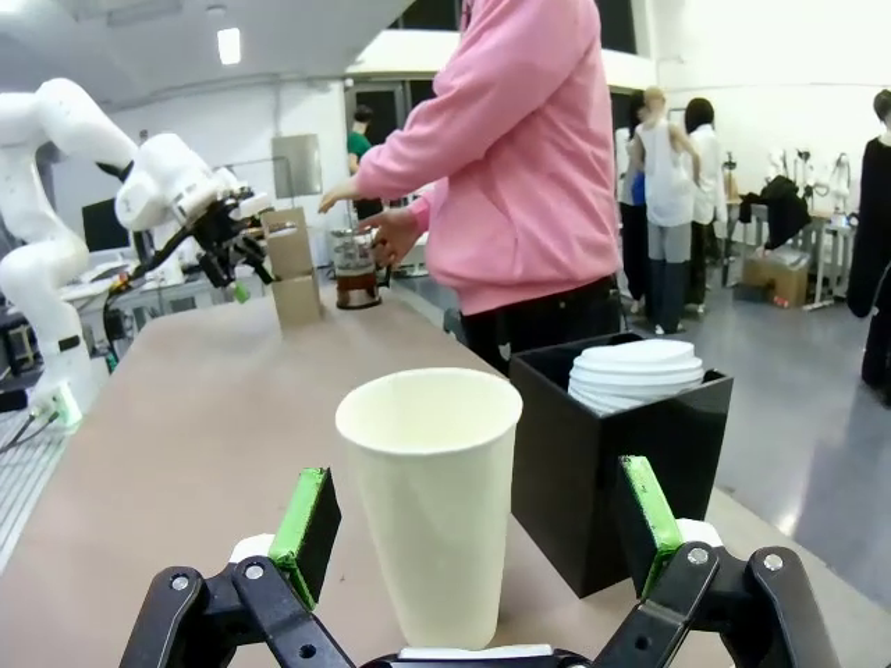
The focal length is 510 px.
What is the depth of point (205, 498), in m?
0.436
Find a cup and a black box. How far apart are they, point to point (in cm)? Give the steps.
Cup: at (428, 432), depth ~ 28.2 cm
Black box: at (571, 448), depth ~ 28.8 cm
Offset across the image ~ 8.5 cm
Depth offset = 28.8 - 28.2 = 0.6 cm
Straight-line distance = sqrt(offset across the image**2 + depth offset**2) = sqrt(8.5**2 + 0.6**2) = 8.5 cm
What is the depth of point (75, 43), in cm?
259.0
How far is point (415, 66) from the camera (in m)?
6.089
